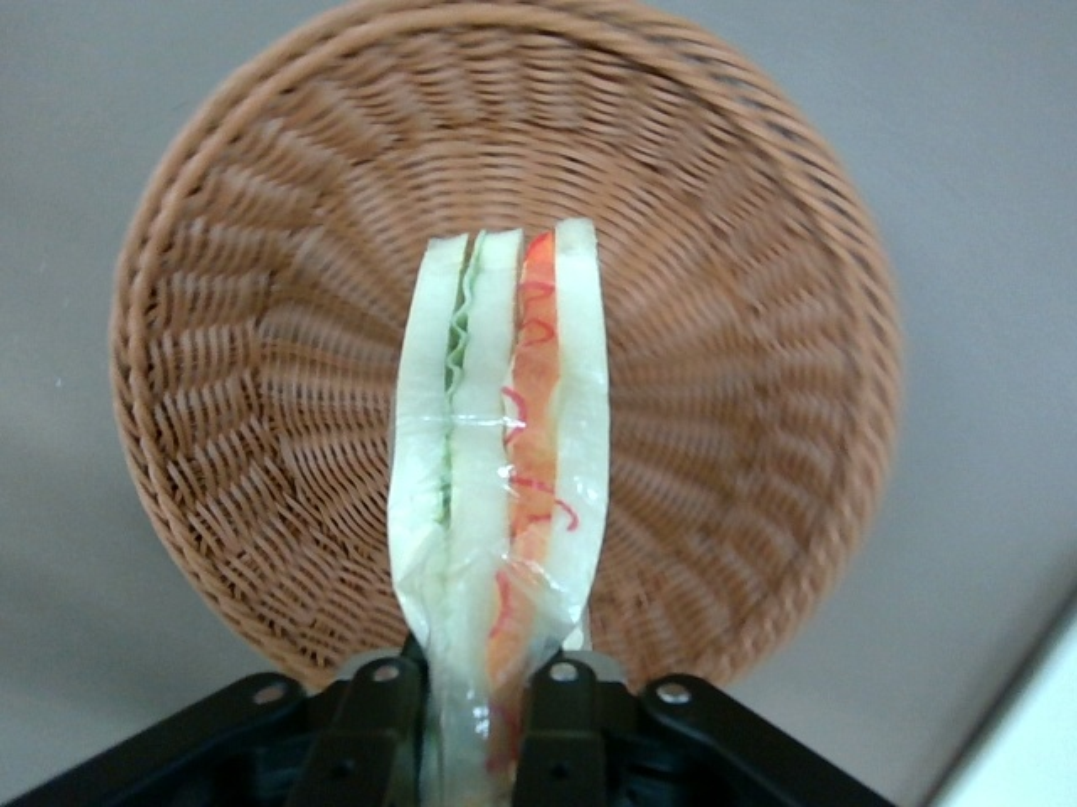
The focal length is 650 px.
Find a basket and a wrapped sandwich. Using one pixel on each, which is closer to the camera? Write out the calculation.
Basket: at (741, 337), depth: about 27.2 cm
Wrapped sandwich: at (502, 503), depth: about 13.3 cm
Comparison: 13.3 < 27.2
Answer: wrapped sandwich
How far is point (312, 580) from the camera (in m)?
0.293
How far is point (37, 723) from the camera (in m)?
0.356
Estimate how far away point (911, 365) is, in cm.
28.8
